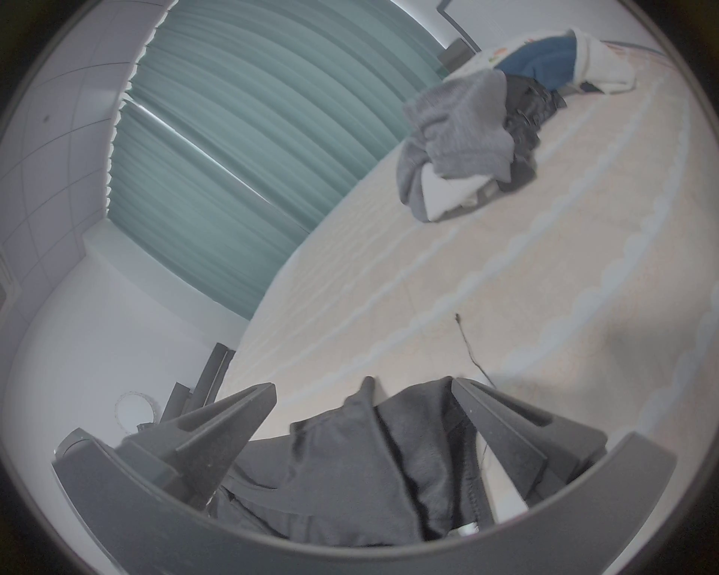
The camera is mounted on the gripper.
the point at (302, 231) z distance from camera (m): 1.586
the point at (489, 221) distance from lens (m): 0.177
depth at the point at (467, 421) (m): 0.099
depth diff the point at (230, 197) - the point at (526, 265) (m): 1.254
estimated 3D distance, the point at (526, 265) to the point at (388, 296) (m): 0.156
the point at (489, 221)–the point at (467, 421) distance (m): 0.187
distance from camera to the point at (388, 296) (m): 0.243
